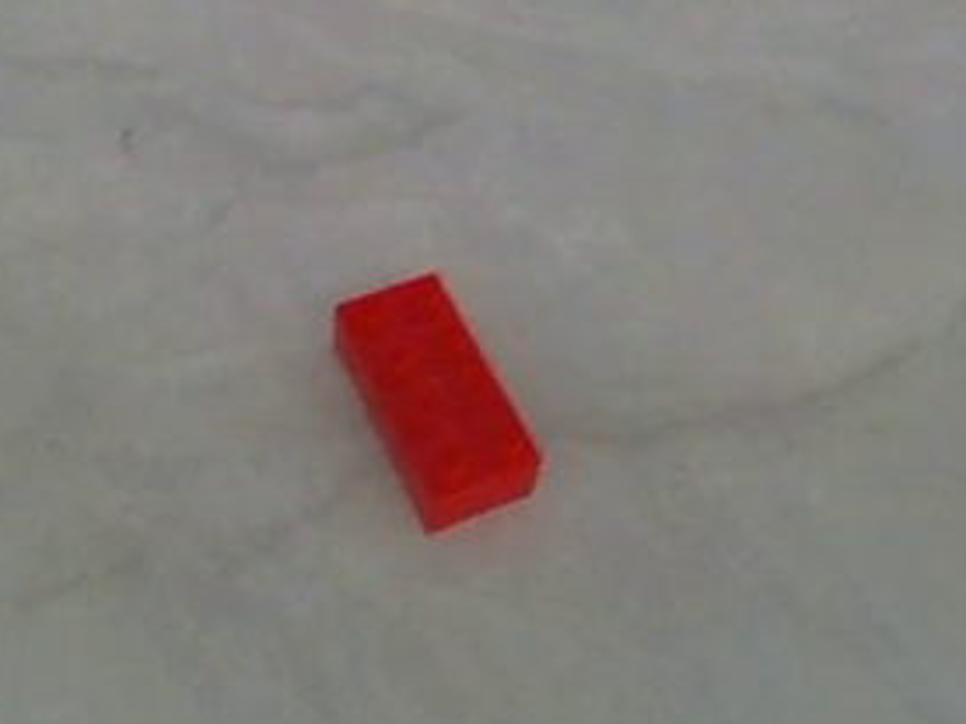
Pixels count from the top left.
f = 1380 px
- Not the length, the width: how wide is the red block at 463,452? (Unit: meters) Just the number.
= 0.033
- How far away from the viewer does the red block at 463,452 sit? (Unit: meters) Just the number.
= 0.346
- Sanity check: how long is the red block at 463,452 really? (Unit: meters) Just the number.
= 0.064
